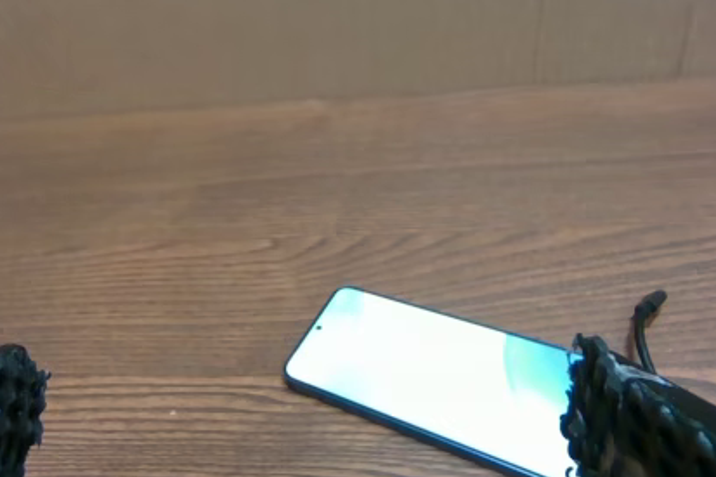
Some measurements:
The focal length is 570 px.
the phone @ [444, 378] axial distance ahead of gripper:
13.7 cm
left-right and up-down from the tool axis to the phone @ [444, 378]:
right 6.8 cm, down 14.3 cm
